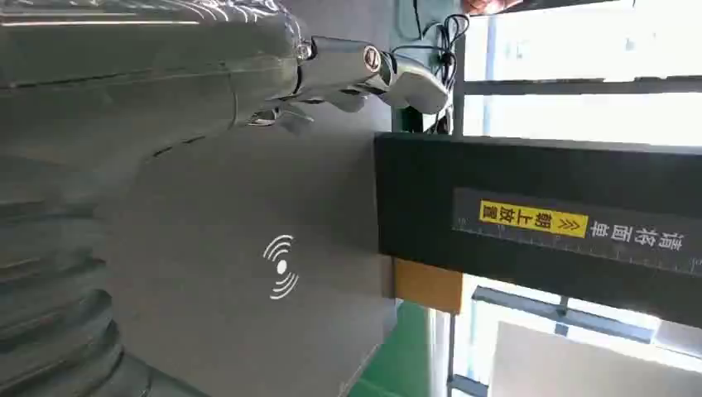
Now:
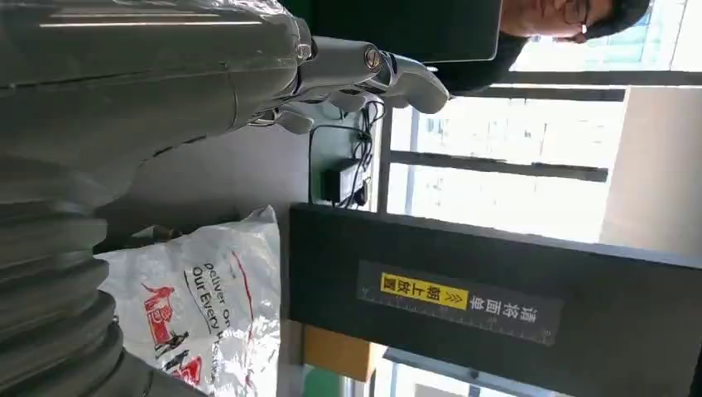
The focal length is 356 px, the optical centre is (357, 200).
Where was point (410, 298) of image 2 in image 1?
[514, 227]
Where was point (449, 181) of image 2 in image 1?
[532, 109]
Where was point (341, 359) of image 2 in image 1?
[433, 293]
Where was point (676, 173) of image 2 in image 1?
out of view
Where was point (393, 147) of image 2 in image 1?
[467, 78]
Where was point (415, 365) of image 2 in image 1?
[498, 303]
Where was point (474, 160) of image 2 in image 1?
[562, 83]
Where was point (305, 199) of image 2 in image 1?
[389, 129]
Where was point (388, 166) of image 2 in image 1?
[463, 98]
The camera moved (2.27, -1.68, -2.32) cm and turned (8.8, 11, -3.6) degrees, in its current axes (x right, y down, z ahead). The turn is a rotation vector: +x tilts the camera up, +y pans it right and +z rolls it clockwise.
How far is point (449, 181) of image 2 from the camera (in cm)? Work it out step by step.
Match in image 1: (532, 109)
Lens distortion: small
Without the rotation = (532, 109) rotated by (-8.8, -11, 3.6) degrees = (454, 178)
Disparity in x = 454 - 449 = 5 px, too small to triangulate
Depth by eye ≈ 208.9 cm
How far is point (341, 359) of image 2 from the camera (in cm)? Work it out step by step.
Match in image 1: (433, 293)
Lens distortion: small
Without the rotation = (433, 293) rotated by (-8.8, -11, 3.6) degrees = (358, 354)
Disparity in x = 358 - 341 = 17 px
Pixels from centre = 358 - 357 = 1 px
Depth = (focal length * move right - pixels from centre * move ahead) / disparity = (356 * 2.27 - 1 * (-2.32)) / 17 = (808.12 - (-2.32)) / 17 = 810.44 / 17 = 47.7 cm
